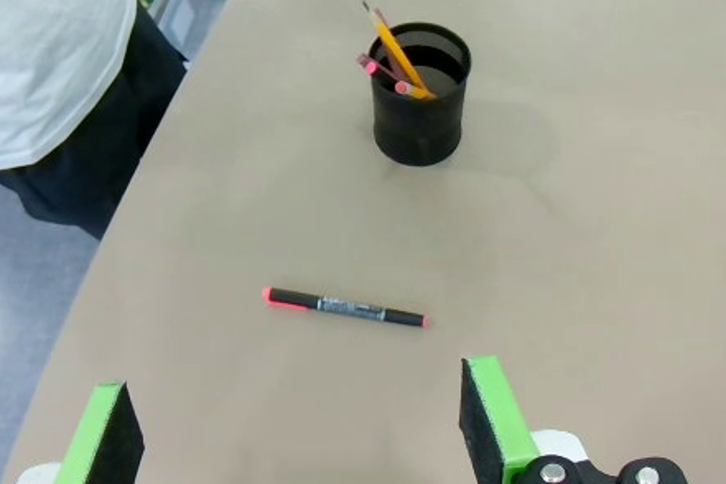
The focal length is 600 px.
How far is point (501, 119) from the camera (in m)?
0.537
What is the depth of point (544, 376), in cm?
43.2
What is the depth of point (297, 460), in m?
0.438
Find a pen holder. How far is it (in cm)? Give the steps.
Pixel: (417, 132)
Endpoints: (408, 163), (427, 23)
Span in the image = sqrt((427 - 408)^2 + (163 - 23)^2) = 141 px
Actual span: about 12.4 cm
Depth = focal length * actual span / span in the image = 600 * 12.4 / 141 = 52.8 cm
